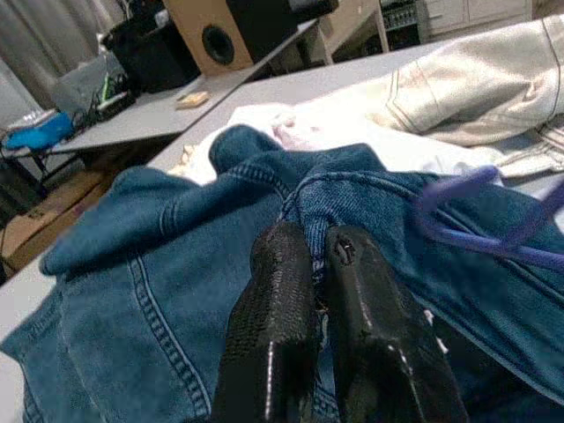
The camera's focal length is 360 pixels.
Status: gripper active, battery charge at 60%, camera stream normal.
Looking at this photo, what's the depth of the spot at <521, 187>? Answer in a sentence.
The z-distance from the camera to the spot at <521, 187> is 279mm.
Can you tell me whether the spot at <443, 55> or the spot at <292, 276> is closer to the camera? Answer in a sentence.
Weighing the spot at <443, 55> against the spot at <292, 276> for camera distance, the nearer is the spot at <292, 276>.
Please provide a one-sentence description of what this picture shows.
A dark two-fingered gripper is holding a piece of blue denim clothing on a light-coloured table, with pale garments, part of a purple object and a cluttered desk also in view.
How far is the blue jeans at <176, 291> from me, looking through this camera? Answer in a sentence.
From the lens, the blue jeans at <176, 291> are about 191mm away.
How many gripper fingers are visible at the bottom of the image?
Two fingers.
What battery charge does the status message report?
60%
From the camera, how far is the spot at <141, 280>? Answer in a sentence.
In this image, the depth of the spot at <141, 280> is roughly 204mm.
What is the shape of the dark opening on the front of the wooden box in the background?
It is round.
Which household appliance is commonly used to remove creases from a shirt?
An iron.
